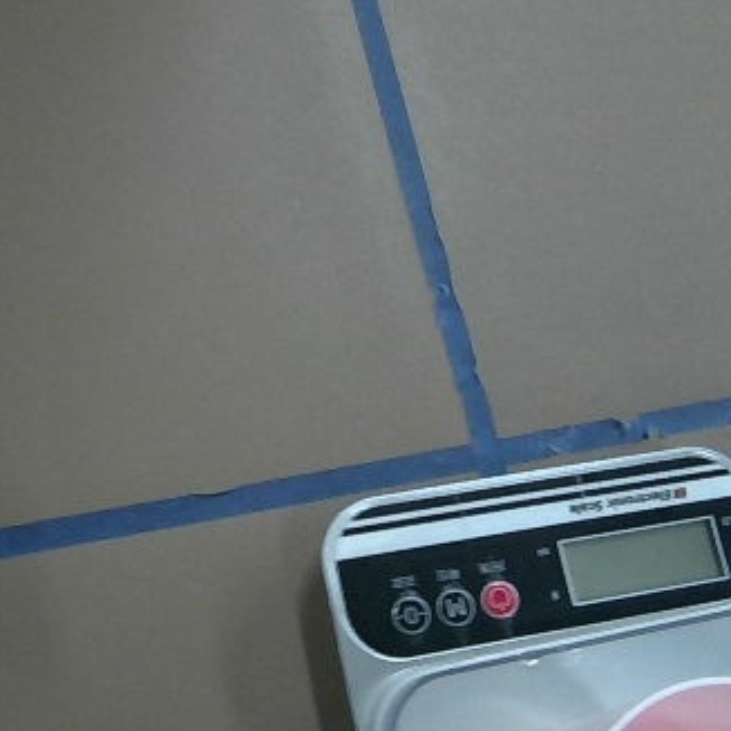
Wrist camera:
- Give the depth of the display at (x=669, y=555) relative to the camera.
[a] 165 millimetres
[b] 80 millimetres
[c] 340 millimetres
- [c]
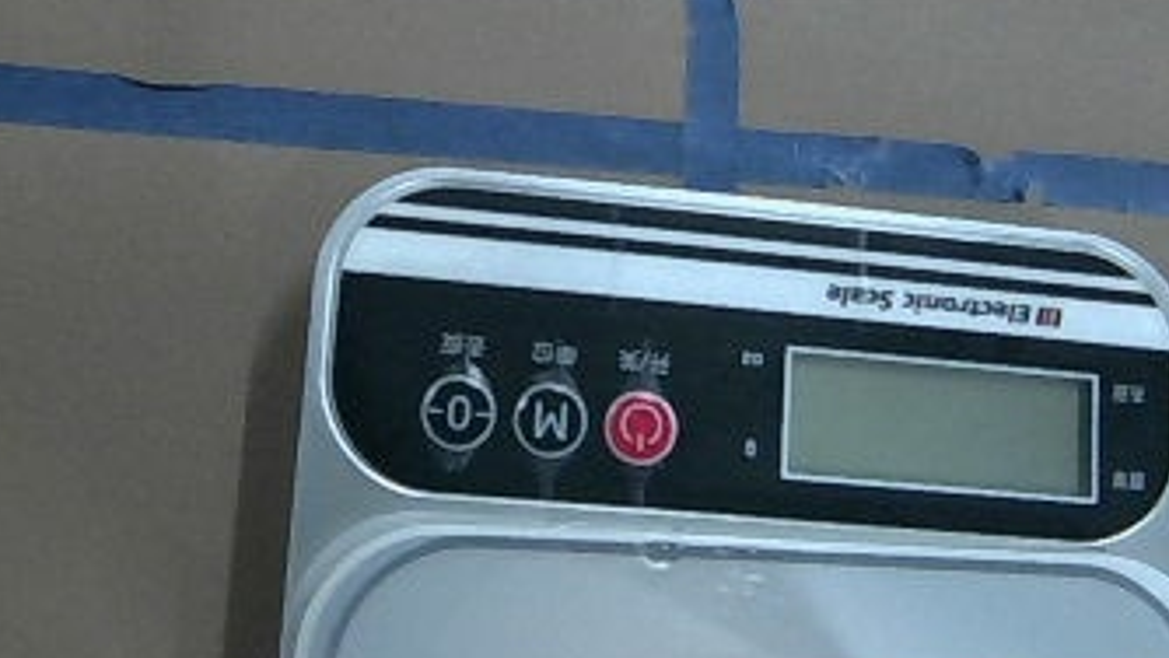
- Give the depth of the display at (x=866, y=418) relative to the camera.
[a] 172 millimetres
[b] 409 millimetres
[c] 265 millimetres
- [c]
